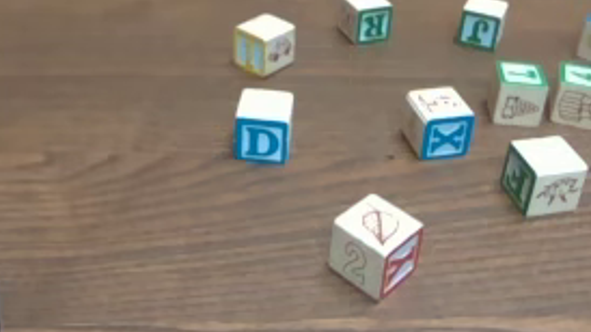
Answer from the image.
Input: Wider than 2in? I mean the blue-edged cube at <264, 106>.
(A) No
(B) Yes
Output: A
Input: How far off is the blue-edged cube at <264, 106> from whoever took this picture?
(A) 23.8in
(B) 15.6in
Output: B
